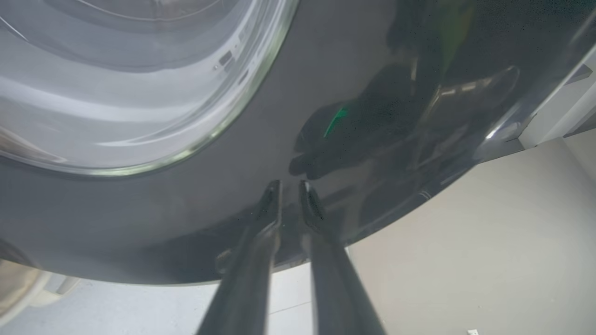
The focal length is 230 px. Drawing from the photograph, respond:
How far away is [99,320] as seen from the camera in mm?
444

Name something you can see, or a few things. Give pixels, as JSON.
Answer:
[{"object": "washing machine door", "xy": [326, 70]}]

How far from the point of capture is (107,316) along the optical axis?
18.16 inches

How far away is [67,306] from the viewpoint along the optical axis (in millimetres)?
406

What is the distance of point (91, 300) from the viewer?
447 mm
